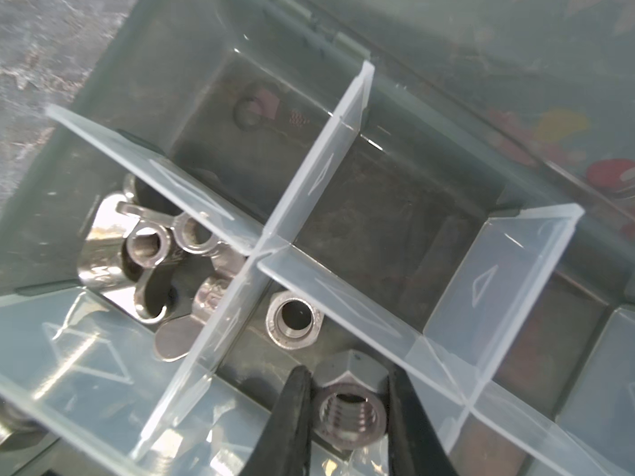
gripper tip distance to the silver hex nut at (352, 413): 0.7 centimeters
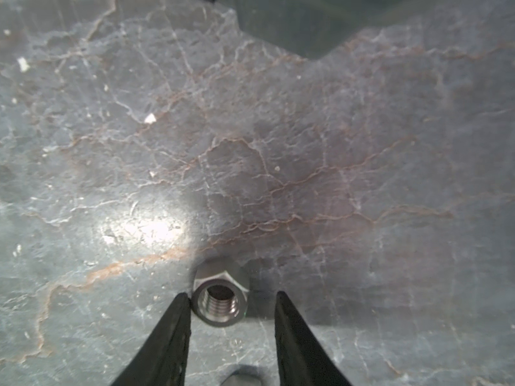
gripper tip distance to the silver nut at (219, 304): 0.8 centimeters
